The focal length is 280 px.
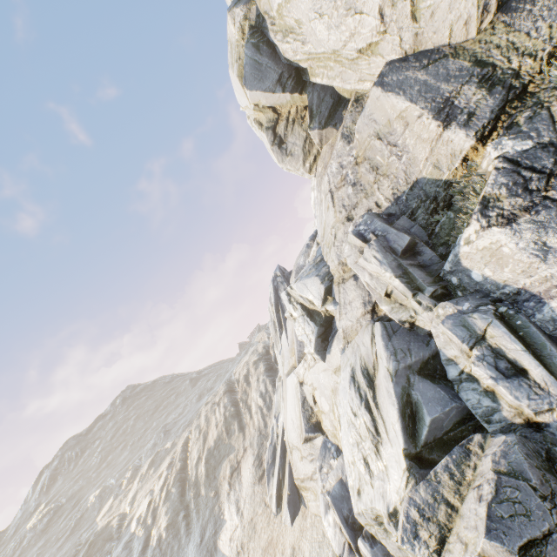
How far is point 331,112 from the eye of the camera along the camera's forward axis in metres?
14.6

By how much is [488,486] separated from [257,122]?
21.3 m

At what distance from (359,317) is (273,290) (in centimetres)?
1287

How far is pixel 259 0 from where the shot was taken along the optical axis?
13273 millimetres

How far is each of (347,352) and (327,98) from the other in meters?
12.7

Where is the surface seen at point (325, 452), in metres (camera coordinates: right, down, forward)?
(2.24, 8.26, 13.18)

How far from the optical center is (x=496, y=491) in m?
4.12

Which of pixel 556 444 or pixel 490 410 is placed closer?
pixel 556 444

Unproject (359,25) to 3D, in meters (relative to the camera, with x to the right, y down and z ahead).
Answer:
(2.79, -8.75, 9.64)

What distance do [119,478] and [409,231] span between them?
68186 millimetres

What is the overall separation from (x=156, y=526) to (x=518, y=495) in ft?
115

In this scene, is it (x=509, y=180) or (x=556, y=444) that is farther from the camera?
(x=509, y=180)

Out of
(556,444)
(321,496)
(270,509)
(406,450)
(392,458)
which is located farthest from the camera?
(270,509)

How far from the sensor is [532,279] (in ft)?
19.4

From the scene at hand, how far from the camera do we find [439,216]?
8.36 m

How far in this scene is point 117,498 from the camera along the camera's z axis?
4512cm

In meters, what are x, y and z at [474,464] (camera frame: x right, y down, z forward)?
(3.81, 3.60, 5.40)

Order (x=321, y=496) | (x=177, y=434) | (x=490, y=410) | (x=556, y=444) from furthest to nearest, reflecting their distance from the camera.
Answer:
1. (x=177, y=434)
2. (x=321, y=496)
3. (x=490, y=410)
4. (x=556, y=444)

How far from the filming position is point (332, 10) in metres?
9.86

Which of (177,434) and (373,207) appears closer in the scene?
(373,207)

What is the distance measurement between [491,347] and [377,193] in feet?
22.5

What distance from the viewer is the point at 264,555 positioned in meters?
16.1

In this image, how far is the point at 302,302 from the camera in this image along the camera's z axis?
628 inches
